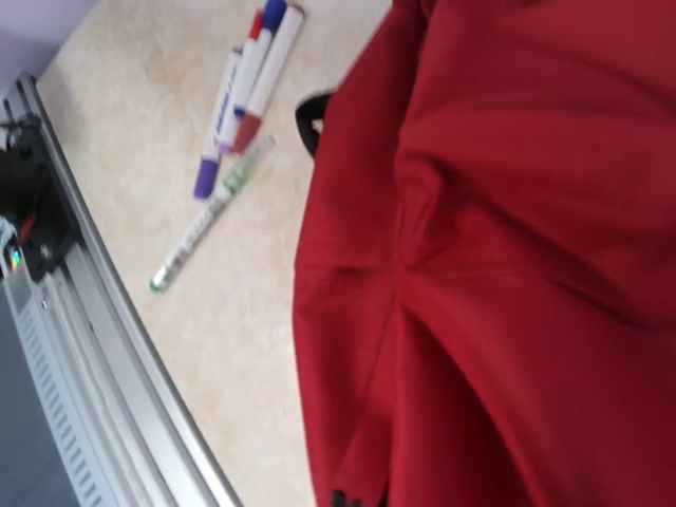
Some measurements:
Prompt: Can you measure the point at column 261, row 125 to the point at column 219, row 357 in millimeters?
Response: approximately 165mm

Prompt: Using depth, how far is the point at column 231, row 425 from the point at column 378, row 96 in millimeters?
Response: approximately 213mm

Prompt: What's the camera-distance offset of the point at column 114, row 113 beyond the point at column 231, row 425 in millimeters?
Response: approximately 152mm

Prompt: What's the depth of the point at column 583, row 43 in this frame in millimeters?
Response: approximately 232mm

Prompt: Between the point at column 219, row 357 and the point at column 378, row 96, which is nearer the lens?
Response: the point at column 378, row 96

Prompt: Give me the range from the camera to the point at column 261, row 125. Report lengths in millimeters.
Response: approximately 378mm

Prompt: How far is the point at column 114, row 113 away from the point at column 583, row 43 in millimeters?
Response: approximately 406mm

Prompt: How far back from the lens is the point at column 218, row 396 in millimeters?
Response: approximately 335mm

